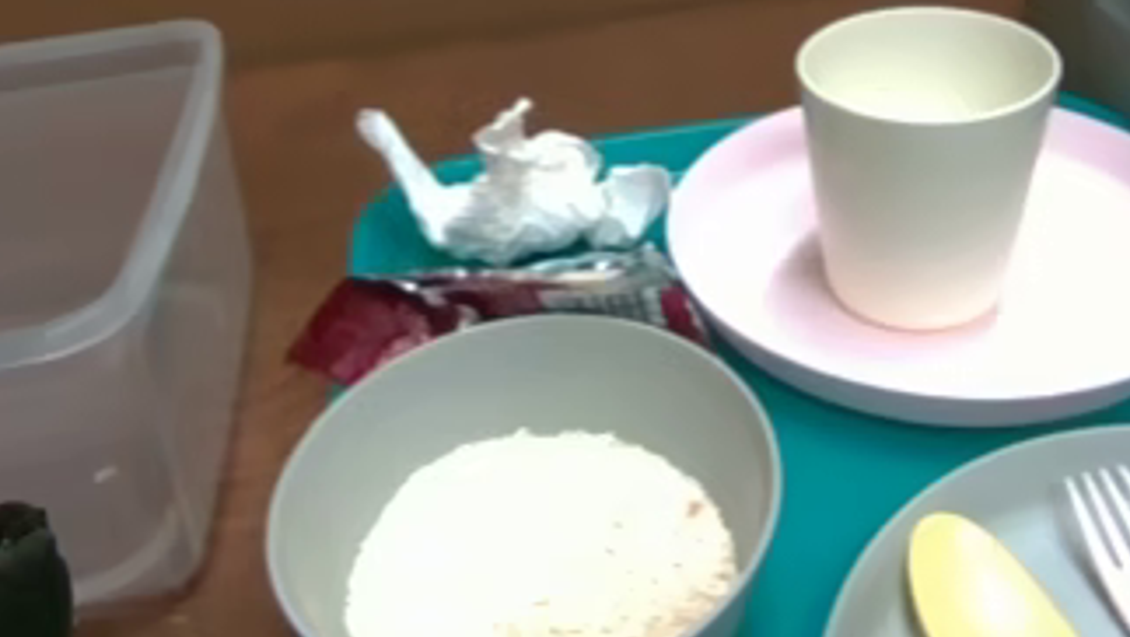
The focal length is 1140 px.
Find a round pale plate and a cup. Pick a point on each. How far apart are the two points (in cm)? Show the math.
Round pale plate: at (1121, 288), depth ~ 37.1 cm
Cup: at (928, 78), depth ~ 36.7 cm
Gap in the image plane ~ 9.4 cm
Depth gap = 37.1 - 36.7 = 0.4 cm
Total distance = sqrt(gap in the image plane**2 + depth gap**2) = sqrt(9.4**2 + 0.4**2) = 9.4 cm
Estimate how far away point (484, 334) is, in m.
0.31
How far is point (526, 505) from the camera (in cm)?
30.1
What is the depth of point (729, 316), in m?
0.36
